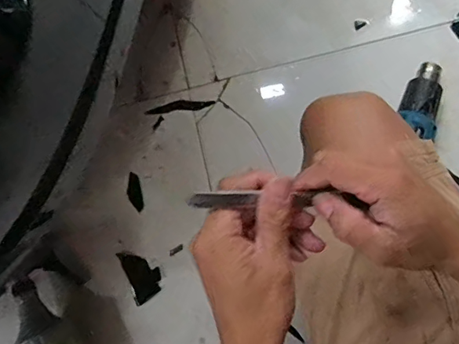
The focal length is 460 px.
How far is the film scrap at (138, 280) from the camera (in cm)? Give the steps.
Opposite edges: (121, 252), (142, 304)
True span ≈ 9.2 cm
Span in pixels = √((142 − 121)² + (304 − 252)²) = 56 px
Depth = focal length × true span ÷ span in pixels = 460 × 9.2 ÷ 56 = 75.6 cm
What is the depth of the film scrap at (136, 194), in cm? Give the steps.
Opposite edges: (130, 171), (138, 212)
True span ≈ 6.9 cm
Span in pixels = √((138 − 130)² + (212 − 171)²) = 42 px
Depth = focal length × true span ÷ span in pixels = 460 × 6.9 ÷ 42 = 75.6 cm
